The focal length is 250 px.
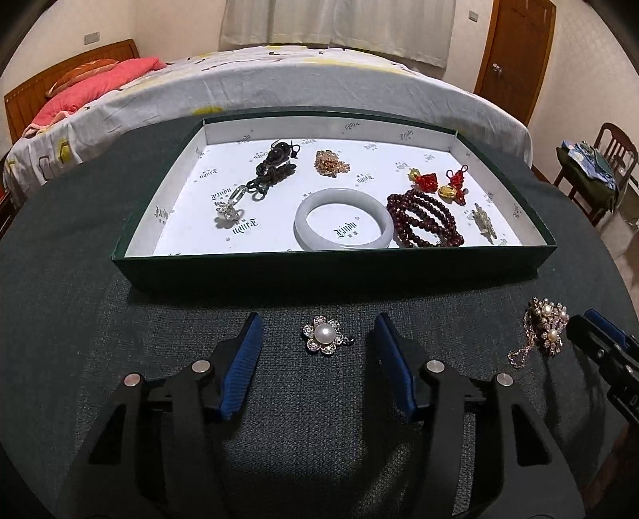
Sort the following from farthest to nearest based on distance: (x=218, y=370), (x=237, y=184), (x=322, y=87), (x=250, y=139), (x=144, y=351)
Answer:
(x=322, y=87) > (x=250, y=139) > (x=237, y=184) > (x=144, y=351) > (x=218, y=370)

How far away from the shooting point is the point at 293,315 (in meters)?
0.130

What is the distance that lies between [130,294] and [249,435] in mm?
115

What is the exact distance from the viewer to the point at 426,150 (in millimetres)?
277

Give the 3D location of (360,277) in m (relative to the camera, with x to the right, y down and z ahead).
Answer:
(0.022, 0.010, 0.131)

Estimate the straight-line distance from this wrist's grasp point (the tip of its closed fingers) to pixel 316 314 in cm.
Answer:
0.5

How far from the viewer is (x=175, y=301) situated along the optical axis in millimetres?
128

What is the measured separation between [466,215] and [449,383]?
0.183 m

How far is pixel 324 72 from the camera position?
385mm

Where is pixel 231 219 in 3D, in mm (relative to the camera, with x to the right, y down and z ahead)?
(-64, -28, 171)

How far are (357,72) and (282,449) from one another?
0.554m

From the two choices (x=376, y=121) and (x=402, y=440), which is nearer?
(x=402, y=440)

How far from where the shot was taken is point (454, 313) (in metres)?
0.136

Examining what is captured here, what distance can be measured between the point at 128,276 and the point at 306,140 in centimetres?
23.1

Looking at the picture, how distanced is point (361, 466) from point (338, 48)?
1.904 meters

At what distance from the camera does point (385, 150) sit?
0.260 metres

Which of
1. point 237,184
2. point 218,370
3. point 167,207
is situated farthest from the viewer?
point 237,184

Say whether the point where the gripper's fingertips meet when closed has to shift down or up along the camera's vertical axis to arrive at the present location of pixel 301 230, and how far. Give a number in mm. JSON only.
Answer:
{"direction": "up", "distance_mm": 53}

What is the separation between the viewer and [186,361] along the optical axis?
106 mm

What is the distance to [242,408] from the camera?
3.80 inches

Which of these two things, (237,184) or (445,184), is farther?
(445,184)

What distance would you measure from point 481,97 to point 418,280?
2344 mm

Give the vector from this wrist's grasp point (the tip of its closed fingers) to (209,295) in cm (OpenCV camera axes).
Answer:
(-6.4, -1.3, 0.2)

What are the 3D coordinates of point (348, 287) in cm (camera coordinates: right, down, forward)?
(1.6, 1.6, 13.9)

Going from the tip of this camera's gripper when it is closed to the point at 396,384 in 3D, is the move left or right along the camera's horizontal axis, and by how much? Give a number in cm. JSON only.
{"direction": "right", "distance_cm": 2.8}

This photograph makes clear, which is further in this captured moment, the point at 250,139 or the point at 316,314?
the point at 250,139

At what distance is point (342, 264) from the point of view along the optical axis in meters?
0.120
